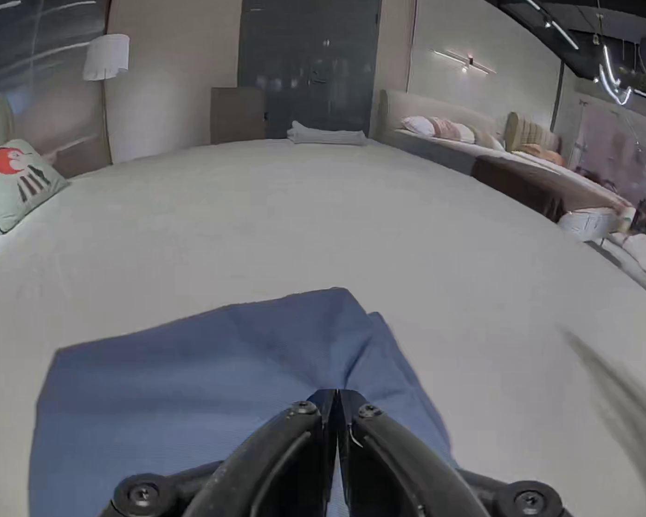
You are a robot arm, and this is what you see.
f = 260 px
Estimate the camera's range to the surface at (406, 455).
It's roughly 0.06 m from the lens.
Looking at this photo, would you say the surface at (452, 125) is nearer to the camera than the surface at (194, 244)? True or false?
false
Give the depth of the surface at (142, 251) relative to the camera.
0.28 m or so.
What's the depth of the surface at (274, 118) in this frame?
Looks like 2.45 m.
depth of the surface at (539, 171)
Maybe 1.48 m.
How distant is the surface at (205, 86) from the surface at (194, 244)?
~2.59 m
